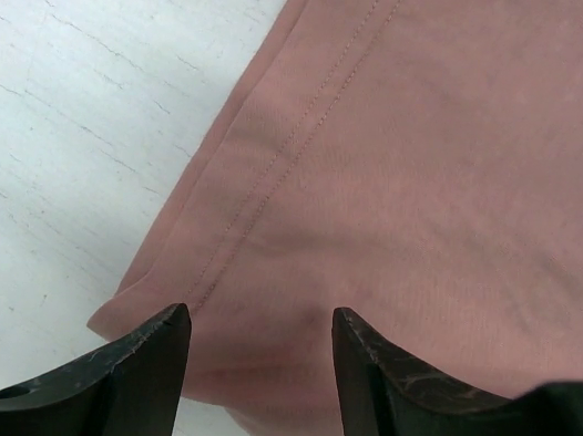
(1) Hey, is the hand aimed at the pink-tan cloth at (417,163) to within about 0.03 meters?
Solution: no
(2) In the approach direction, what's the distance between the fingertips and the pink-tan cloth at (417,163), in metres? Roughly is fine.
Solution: 0.04
